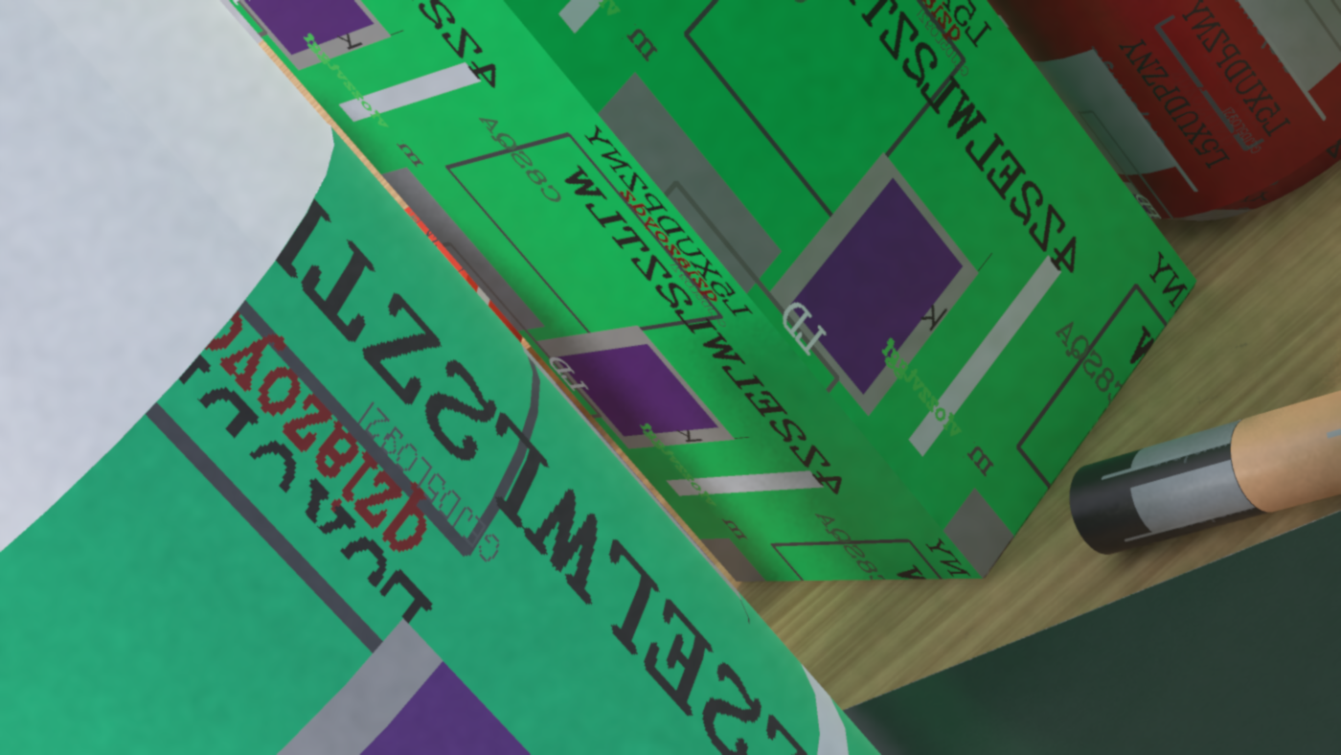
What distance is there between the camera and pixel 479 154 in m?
0.451

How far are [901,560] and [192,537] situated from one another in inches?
9.63

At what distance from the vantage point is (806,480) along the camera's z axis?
1.526 ft

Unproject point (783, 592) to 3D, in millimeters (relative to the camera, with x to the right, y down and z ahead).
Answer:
(20, 38, 498)

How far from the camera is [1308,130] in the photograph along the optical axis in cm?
47.6

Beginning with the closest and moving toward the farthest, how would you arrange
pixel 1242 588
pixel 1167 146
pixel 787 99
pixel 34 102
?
pixel 34 102 < pixel 1242 588 < pixel 787 99 < pixel 1167 146

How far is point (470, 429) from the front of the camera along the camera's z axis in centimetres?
25.6

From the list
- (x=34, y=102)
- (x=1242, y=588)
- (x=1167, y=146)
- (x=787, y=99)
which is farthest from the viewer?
(x=1167, y=146)

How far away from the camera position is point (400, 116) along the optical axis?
0.457m

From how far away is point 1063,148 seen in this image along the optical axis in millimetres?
469

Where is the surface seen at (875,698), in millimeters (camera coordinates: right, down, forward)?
(32, 49, 430)

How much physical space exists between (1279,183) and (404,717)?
0.277 metres

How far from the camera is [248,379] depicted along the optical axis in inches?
9.40

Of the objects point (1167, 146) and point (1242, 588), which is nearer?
point (1242, 588)

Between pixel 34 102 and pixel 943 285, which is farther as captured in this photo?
pixel 943 285

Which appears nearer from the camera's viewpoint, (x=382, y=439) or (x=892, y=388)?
(x=382, y=439)

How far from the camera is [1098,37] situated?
473 mm

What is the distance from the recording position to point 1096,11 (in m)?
0.470

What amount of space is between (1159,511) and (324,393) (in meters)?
0.202

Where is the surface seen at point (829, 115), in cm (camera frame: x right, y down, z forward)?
(2.5, -4.1, 44.3)

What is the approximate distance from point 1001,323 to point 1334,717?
4.82 inches

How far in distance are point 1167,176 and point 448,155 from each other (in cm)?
12.7

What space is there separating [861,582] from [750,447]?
3.3 cm
